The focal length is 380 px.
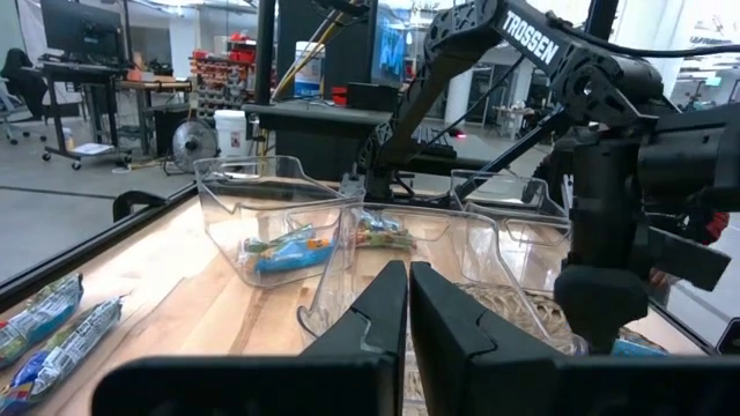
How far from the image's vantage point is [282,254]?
0.48m

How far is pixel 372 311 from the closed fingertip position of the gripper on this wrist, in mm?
37

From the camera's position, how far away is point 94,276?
0.45 metres

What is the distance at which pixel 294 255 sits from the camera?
19.19 inches

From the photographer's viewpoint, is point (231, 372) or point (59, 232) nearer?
point (231, 372)

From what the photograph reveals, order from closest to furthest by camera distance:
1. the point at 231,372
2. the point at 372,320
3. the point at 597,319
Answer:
the point at 231,372 < the point at 372,320 < the point at 597,319

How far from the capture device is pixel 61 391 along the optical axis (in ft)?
0.96

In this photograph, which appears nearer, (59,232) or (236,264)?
(236,264)

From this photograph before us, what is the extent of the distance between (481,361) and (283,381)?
32 mm

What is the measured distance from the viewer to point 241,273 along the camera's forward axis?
47.3 cm

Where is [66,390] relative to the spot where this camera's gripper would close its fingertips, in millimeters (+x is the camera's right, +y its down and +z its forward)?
(-253, 123, 184)

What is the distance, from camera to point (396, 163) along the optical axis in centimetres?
74.9

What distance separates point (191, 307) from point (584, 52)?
456 mm

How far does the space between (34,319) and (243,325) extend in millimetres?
180

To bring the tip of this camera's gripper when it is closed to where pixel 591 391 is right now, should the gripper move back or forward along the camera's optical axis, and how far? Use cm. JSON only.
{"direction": "back", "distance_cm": 7.4}

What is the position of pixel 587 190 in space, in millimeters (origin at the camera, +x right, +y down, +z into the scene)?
(160, -16, 278)

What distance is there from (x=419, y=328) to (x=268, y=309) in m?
0.36

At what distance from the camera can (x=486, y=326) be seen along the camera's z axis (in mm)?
67

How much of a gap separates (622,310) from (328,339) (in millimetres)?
276

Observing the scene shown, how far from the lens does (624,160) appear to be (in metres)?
0.27

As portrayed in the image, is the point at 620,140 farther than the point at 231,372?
Yes

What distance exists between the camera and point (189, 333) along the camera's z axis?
1.216 feet

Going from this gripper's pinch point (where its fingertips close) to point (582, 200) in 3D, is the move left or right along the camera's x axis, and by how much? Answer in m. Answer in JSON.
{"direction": "right", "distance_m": 0.147}

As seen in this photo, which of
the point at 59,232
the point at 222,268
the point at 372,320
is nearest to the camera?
the point at 372,320

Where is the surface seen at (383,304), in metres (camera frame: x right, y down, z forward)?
(0.002, 0.019, 0.077)

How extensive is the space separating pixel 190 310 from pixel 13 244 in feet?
6.97

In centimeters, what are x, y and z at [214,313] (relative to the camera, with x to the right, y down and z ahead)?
(-17.2, 11.2, 40.5)
